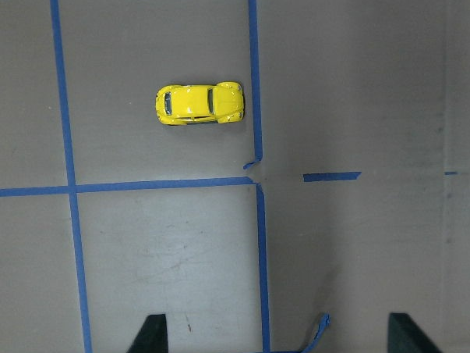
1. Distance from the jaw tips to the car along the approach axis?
282 mm.
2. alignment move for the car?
Left 51 mm; up 128 mm.
